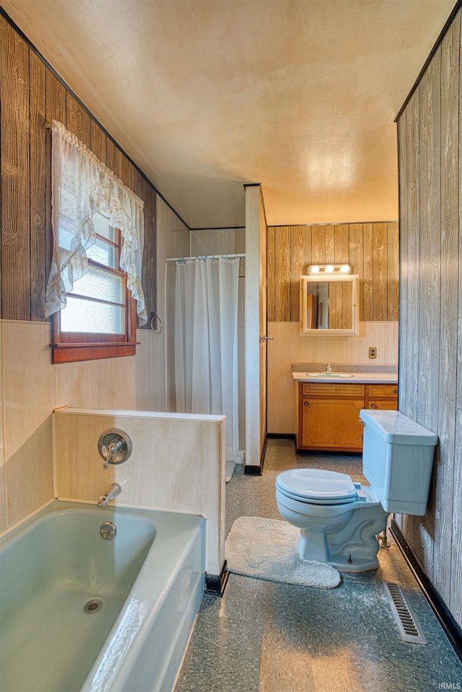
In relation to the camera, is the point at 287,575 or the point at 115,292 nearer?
the point at 287,575

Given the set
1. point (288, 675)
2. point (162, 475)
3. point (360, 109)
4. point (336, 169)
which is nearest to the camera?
point (288, 675)

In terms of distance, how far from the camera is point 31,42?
1367mm

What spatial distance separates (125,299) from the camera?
7.39ft

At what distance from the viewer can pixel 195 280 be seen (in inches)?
115

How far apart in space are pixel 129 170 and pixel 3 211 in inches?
49.5

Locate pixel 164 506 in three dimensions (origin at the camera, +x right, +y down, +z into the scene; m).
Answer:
(-0.31, 0.76, 1.50)

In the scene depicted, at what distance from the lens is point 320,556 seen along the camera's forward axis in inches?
67.1

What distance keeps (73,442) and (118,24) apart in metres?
1.84

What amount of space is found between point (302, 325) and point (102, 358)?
2.38m

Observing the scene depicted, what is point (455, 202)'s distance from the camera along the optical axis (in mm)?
1261

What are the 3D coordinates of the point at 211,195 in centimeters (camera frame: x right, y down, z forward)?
(-18, -138, 291)

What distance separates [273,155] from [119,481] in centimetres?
229

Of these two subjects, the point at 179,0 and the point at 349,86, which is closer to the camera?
the point at 179,0

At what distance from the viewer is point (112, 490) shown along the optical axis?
150 centimetres

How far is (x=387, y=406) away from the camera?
122 inches

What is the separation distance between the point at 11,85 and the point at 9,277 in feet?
2.55

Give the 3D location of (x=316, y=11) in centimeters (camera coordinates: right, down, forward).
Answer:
(34, -132, 125)

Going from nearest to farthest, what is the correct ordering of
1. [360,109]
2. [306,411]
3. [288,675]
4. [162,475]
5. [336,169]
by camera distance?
[288,675]
[162,475]
[360,109]
[336,169]
[306,411]

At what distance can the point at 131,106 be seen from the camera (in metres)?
1.76

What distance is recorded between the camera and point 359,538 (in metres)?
1.68

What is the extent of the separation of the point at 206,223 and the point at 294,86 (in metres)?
2.04

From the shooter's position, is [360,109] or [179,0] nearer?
[179,0]
